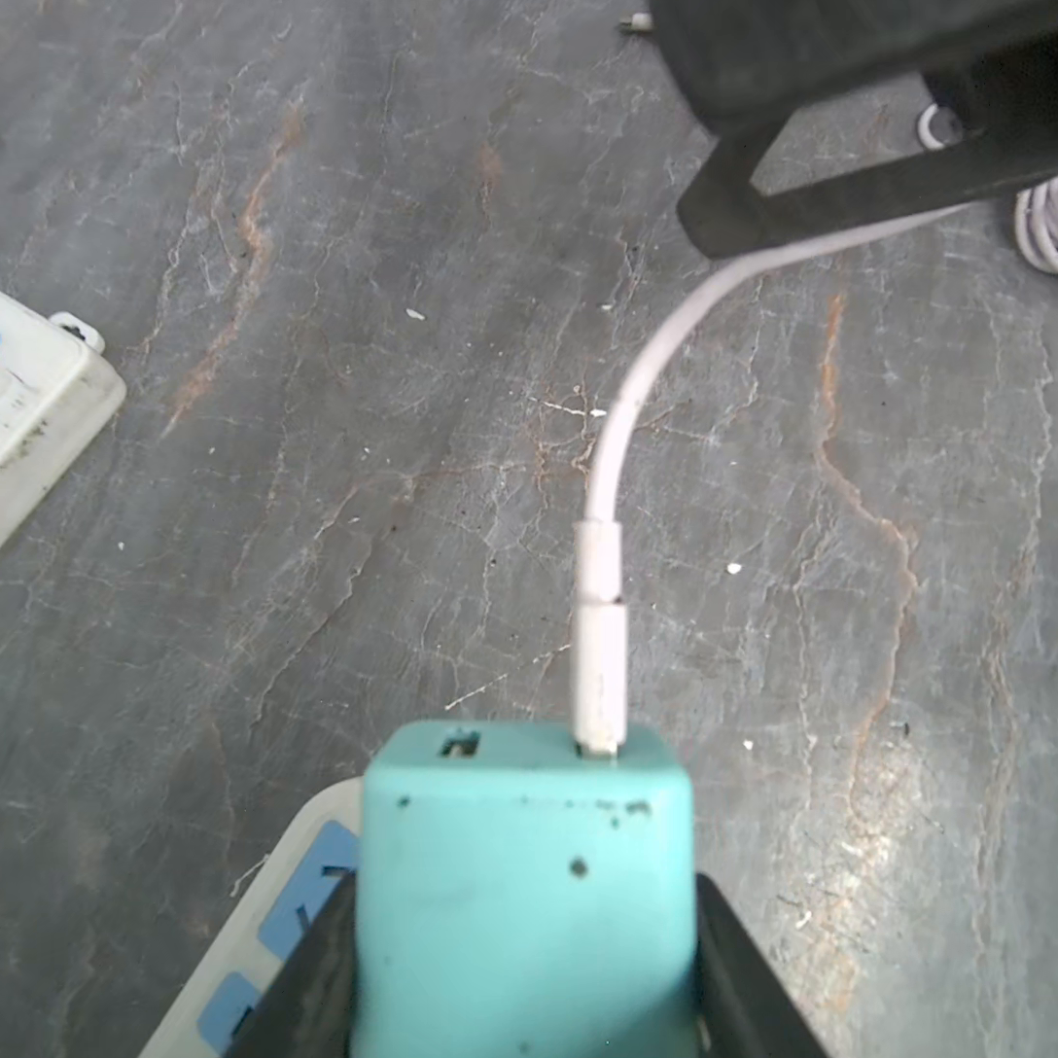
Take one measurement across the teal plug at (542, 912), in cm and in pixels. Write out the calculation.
True size: about 4.0 cm
Edges: (356, 912), (695, 912)
Size in pixels = 695 - 356 = 339 px
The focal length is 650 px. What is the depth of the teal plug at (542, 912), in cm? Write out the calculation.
Depth = focal length * true size / size in pixels = 650 * 4.0 / 339 = 7.7 cm
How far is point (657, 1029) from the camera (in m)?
0.07
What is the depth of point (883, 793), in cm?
21.2
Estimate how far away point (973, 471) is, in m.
0.25
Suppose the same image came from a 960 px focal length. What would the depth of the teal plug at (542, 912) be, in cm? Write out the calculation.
Depth = focal length * true size / size in pixels = 960 * 4.0 / 339 = 11.3 cm
